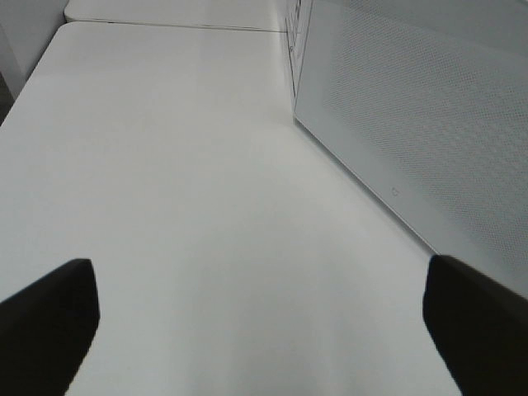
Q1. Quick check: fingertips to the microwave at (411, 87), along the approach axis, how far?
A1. 0.253m

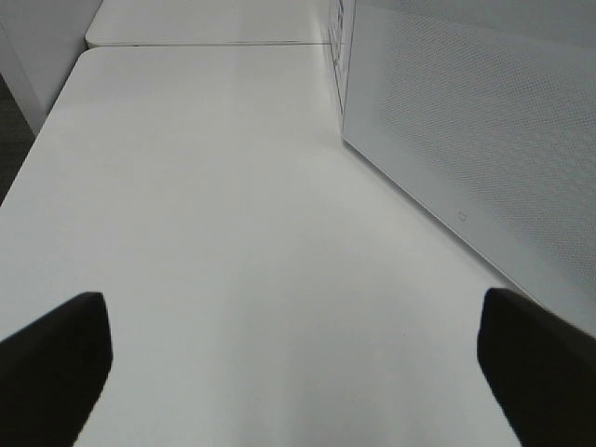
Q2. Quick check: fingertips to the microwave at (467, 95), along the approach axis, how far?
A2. 0.263m

